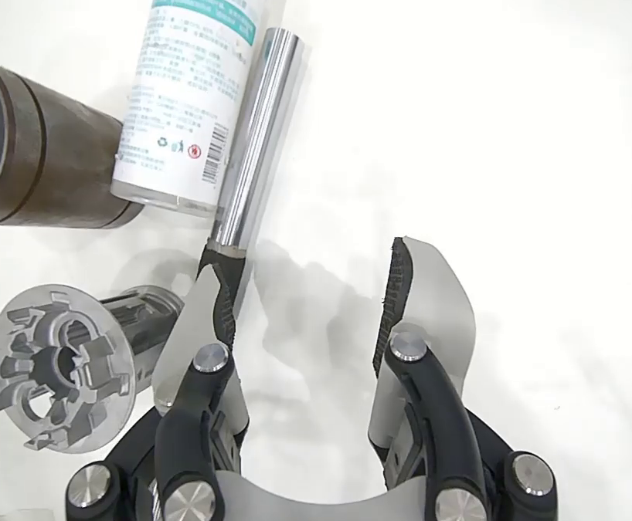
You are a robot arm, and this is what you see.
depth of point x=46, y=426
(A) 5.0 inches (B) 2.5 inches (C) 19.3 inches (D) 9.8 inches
(A) 5.0 inches
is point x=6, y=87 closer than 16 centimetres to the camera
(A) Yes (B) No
(A) Yes
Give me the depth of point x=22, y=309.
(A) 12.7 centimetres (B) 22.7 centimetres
(A) 12.7 centimetres
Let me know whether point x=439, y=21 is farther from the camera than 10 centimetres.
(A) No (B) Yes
(B) Yes
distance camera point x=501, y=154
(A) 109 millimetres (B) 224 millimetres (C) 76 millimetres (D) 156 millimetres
(D) 156 millimetres
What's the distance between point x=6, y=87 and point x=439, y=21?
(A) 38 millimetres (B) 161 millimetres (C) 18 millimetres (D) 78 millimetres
(B) 161 millimetres
